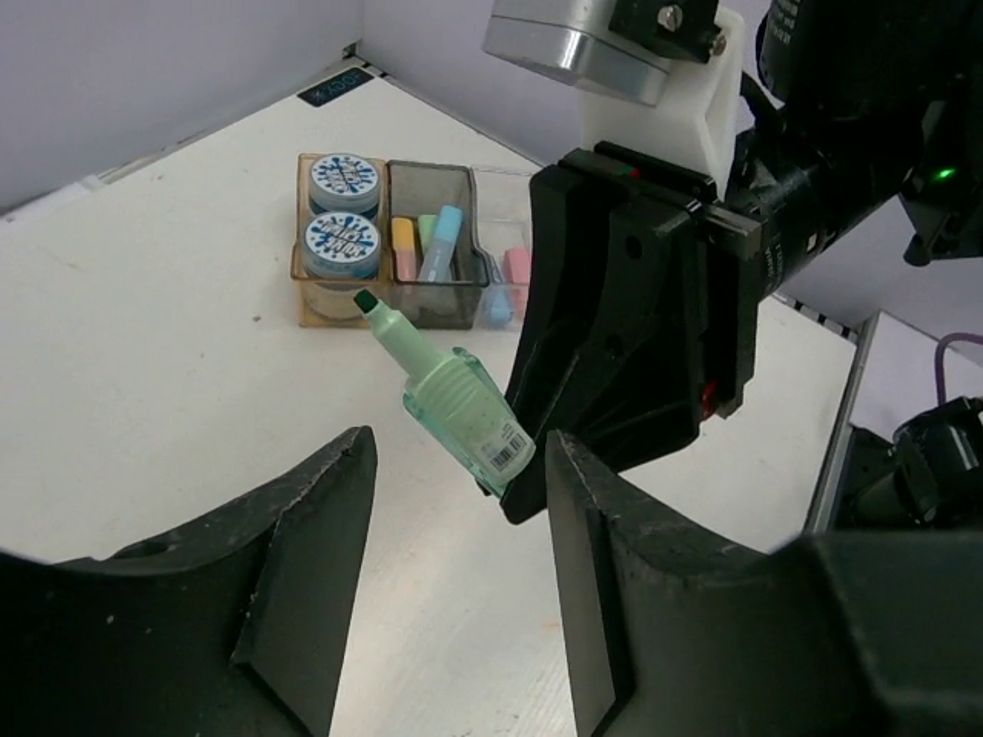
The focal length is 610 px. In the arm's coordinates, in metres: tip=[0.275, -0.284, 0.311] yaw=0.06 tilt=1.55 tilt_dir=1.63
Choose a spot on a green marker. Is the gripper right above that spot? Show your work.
Green marker: pixel (452, 395)
Spot straight below the gripper: (370, 684)
Error right in the image ~ 0.001 m
Error up in the image ~ 0.029 m
Image right, in the arm's axes = (cos(yaw), sin(yaw)) = (cos(0.06), sin(0.06)) = (0.998, 0.060)
Image up, in the arm's axes = (-sin(yaw), cos(yaw)) = (-0.060, 0.998)
Move = error right * image right + error up * image up = 0.001 * (0.998, 0.060) + 0.029 * (-0.060, 0.998) = (-0.001, 0.029) m
Target = tip + move = (0.275, -0.284) + (-0.001, 0.029) = (0.274, -0.255) m
Length of the move = sqrt((-0.001)**2 + 0.029**2) = 0.029 m
Lined up (within 0.02 m)? 0.029 >= 0.02, so no
